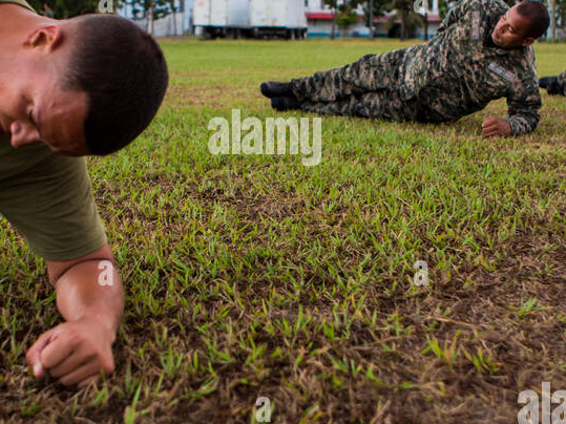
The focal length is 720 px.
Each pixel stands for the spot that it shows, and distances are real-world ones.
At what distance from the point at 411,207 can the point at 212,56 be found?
17180 mm

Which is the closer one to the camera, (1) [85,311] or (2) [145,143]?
(1) [85,311]

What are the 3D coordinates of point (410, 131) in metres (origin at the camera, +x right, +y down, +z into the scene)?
(1.00, -0.64, 5.71)

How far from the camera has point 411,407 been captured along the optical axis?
1.77 metres

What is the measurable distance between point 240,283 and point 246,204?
106 centimetres

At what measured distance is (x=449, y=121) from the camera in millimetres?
6269

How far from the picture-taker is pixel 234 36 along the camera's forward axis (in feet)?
159

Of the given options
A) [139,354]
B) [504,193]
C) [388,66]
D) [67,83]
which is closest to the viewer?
[67,83]

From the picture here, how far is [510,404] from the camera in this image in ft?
5.93

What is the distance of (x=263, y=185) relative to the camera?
391 cm

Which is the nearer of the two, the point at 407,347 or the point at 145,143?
the point at 407,347

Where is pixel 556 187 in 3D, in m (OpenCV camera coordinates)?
(1.49, -0.14, 3.99)

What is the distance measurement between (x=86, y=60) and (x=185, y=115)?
5.01 m

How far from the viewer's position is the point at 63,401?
5.84 ft

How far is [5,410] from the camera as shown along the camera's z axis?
5.68 ft

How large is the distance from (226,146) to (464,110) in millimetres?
2247

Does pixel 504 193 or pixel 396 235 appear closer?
pixel 396 235

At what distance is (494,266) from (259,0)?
4352 centimetres

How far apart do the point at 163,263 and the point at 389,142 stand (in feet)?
9.39

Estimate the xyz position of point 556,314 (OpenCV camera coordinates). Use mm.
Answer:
(870, 325, 2343)

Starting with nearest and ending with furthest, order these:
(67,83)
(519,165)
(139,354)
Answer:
1. (67,83)
2. (139,354)
3. (519,165)

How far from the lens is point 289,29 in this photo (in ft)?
151

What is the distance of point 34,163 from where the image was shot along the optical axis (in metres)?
1.93
